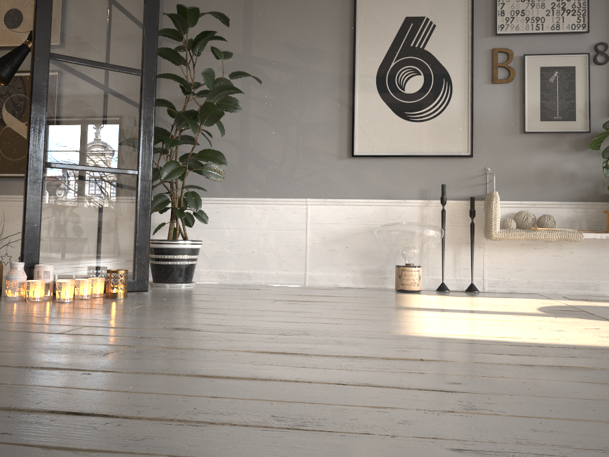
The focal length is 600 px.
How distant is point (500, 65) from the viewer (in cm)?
393

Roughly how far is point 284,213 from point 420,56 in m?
1.43

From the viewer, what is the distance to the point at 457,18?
397 centimetres

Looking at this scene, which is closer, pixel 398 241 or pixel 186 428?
pixel 186 428

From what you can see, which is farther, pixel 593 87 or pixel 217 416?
pixel 593 87

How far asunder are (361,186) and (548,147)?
125cm

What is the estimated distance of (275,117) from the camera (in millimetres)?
4172

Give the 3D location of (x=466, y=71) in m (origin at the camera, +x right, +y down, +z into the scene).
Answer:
(1.09, -1.06, 3.96)

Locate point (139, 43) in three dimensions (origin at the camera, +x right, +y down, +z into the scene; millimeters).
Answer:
(-912, -1023, 3254)

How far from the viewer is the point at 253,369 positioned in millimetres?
1434

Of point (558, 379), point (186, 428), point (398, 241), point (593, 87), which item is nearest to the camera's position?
point (186, 428)

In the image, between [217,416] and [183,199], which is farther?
[183,199]

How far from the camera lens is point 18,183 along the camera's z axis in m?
4.46

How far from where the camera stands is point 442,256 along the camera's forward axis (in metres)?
3.85

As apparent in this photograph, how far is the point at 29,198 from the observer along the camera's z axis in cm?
292

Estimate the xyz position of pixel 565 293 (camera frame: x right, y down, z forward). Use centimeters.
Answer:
(167, 41, 383)

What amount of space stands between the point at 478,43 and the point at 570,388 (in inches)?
124

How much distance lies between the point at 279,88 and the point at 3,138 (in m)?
2.13

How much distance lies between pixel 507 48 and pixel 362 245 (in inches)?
64.9

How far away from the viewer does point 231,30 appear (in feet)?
13.9

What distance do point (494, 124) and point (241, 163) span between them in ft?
5.74

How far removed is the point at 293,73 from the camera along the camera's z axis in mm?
4159

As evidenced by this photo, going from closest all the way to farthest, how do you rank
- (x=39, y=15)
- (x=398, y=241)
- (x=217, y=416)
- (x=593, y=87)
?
(x=217, y=416)
(x=39, y=15)
(x=398, y=241)
(x=593, y=87)
